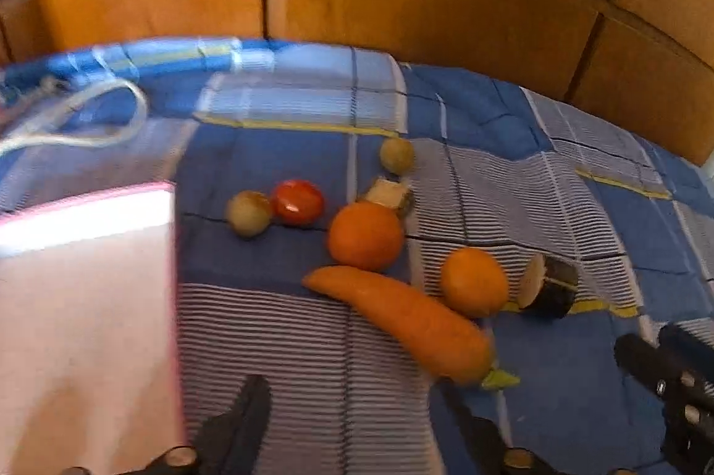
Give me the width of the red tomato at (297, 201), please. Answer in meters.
approx. 0.032 m
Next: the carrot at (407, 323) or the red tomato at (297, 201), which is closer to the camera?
the carrot
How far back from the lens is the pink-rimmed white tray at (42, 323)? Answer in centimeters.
approx. 16.3 cm
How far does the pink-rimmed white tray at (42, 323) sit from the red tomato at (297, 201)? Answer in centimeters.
approx. 16.8 cm
